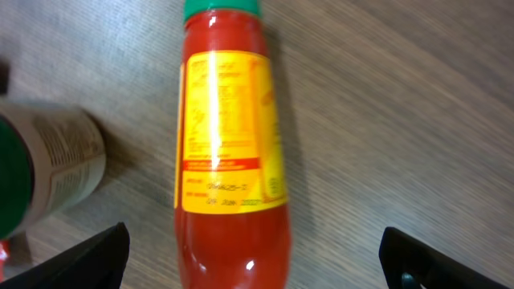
Cutting a strip off one side of this photo to lose the green cap located at x=14, y=163 but keep the bottle located at x=233, y=233, which side should I cut, right or left? Left.
Which of the bottle located at x=233, y=233 or the green cap located at x=14, y=163 does not have the other one to its left, from the camera's view? The green cap.
